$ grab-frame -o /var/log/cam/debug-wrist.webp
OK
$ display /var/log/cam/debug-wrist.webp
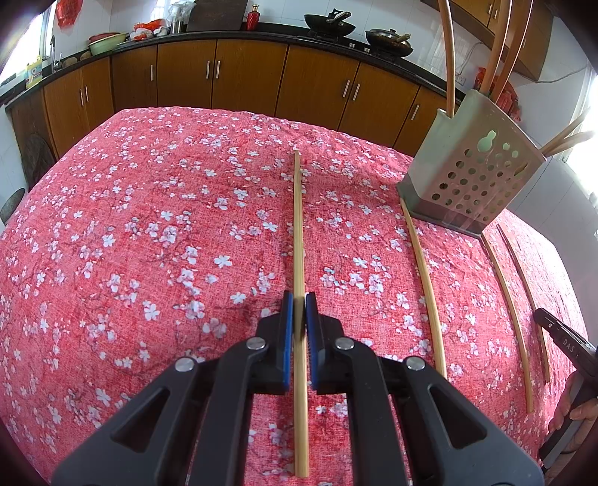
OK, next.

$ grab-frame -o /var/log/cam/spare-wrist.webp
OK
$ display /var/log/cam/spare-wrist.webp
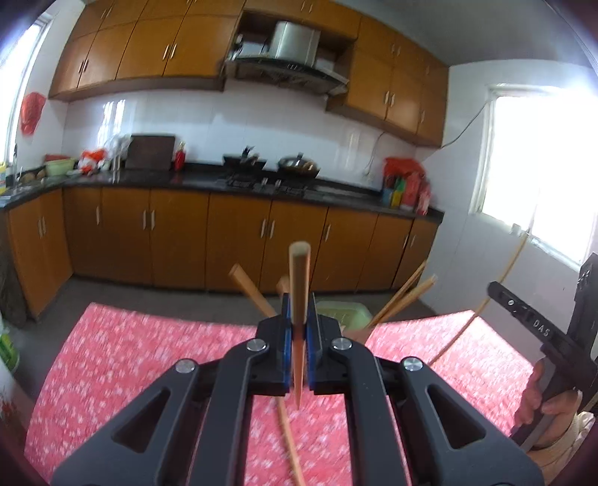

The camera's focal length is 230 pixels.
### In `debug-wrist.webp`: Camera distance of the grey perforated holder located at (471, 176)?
Depth: 169mm.

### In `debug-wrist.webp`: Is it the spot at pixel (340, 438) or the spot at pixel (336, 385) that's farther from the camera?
The spot at pixel (340, 438) is the farther one.

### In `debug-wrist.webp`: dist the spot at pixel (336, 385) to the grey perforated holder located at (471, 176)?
~219mm

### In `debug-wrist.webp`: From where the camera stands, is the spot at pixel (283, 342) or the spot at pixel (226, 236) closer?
Looks like the spot at pixel (283, 342).

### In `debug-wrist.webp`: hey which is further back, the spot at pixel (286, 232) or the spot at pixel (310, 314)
The farther one is the spot at pixel (286, 232).

